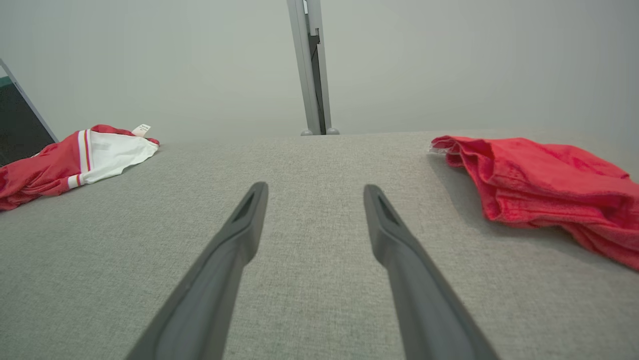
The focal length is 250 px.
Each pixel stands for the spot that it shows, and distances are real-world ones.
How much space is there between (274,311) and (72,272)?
209 millimetres

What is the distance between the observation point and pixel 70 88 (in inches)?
29.99

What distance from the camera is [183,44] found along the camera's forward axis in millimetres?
636

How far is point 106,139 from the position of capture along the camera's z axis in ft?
1.39

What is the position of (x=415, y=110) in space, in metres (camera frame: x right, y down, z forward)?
(0.258, -0.178, 0.645)

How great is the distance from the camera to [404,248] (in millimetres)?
75

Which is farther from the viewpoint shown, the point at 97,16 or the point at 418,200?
the point at 97,16

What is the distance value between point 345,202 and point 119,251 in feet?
0.75

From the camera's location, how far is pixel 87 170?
377mm

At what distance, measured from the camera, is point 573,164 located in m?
0.23

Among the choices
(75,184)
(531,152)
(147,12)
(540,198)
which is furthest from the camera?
(147,12)

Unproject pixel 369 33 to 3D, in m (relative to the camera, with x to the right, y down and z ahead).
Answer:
(0.120, -0.336, 0.565)

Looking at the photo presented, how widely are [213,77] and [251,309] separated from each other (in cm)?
67.0

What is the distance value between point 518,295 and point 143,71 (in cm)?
92.6

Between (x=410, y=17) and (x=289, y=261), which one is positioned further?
(x=410, y=17)

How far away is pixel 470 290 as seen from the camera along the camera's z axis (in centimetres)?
16.6

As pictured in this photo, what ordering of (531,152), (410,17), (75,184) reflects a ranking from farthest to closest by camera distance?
1. (410,17)
2. (75,184)
3. (531,152)

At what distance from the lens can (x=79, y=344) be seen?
0.546ft

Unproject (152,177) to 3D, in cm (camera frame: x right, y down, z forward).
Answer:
(-24.5, 0.0, 35.4)

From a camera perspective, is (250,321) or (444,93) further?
(444,93)

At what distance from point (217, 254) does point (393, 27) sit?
63.4 centimetres

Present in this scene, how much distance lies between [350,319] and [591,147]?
0.39 m

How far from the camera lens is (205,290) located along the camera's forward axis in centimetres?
6.3
